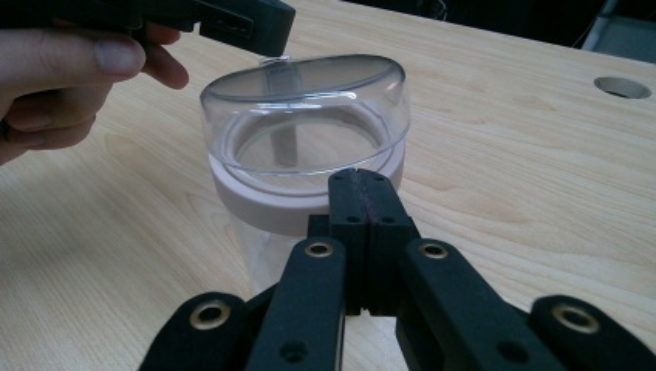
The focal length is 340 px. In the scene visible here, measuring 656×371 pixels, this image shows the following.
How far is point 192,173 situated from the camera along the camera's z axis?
26.3 cm

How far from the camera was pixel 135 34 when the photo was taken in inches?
6.16

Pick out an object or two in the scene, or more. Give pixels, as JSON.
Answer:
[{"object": "white band", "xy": [263, 201]}, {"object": "clear domed lid", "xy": [305, 99]}]

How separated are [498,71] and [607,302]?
282 mm

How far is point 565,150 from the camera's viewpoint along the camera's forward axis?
0.896 feet

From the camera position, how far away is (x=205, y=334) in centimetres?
5.3

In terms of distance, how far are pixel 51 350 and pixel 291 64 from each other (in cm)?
18.5

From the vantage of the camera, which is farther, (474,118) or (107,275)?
(474,118)

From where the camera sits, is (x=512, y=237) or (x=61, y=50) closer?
(x=61, y=50)

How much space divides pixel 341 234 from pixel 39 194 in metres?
0.278

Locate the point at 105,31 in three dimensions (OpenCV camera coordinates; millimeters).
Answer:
(-88, -61, 133)

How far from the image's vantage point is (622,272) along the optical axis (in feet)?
0.629

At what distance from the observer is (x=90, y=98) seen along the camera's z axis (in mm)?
165

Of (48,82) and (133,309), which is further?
(133,309)

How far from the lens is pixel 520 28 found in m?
1.365

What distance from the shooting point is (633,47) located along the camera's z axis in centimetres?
123.1

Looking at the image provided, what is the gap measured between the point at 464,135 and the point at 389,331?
0.627ft

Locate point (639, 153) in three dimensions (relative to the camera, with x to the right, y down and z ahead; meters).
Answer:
(0.251, -0.025, 0.269)
